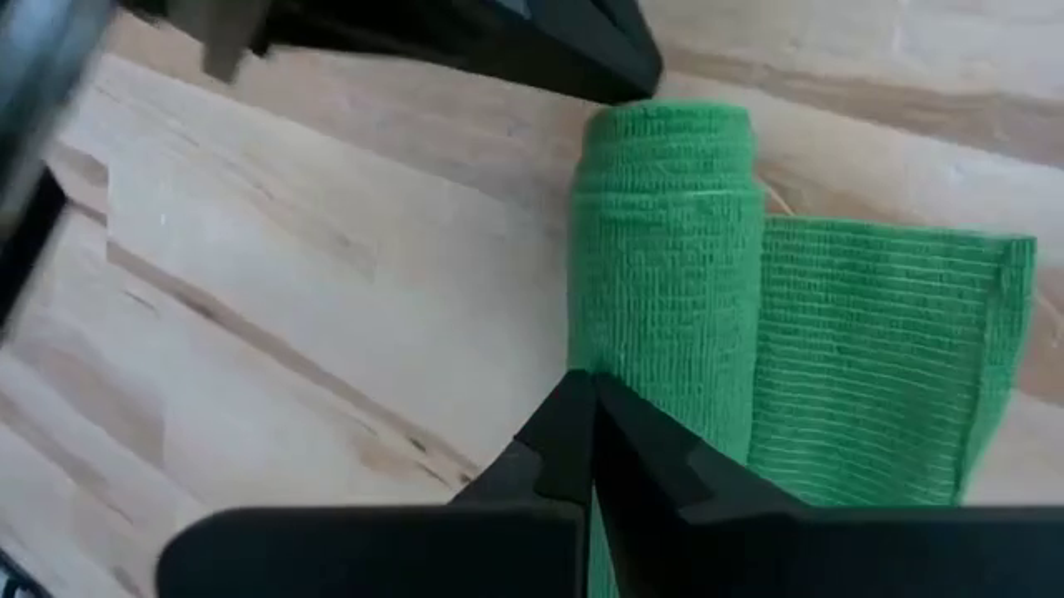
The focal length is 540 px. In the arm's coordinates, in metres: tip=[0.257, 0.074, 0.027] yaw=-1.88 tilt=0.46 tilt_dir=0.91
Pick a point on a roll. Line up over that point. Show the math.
Roll: pixel (665, 283)
Where the gripper would land: (643, 344)
Offset right in the picture ≈ 0.013 m
Offset up in the picture ≈ 0.023 m
Picture right, in the arm's axes = (cos(yaw), sin(yaw)) = (cos(-1.88), sin(-1.88)) = (-0.304, -0.953)
Picture up, in the arm's axes = (-sin(yaw), cos(yaw)) = (0.953, -0.304)
Move = offset right · picture right + offset up · picture up = 0.013 · (-0.304, -0.953) + 0.023 · (0.953, -0.304) = (0.018, -0.019) m
Goal = tip + move = (0.257, 0.074) + (0.018, -0.019) = (0.275, 0.055) m
Length of the move = √(0.018² + (-0.019)²) = 0.026 m
Lined up before moving (within 0.02 m)? 0.026 ≥ 0.02, so no
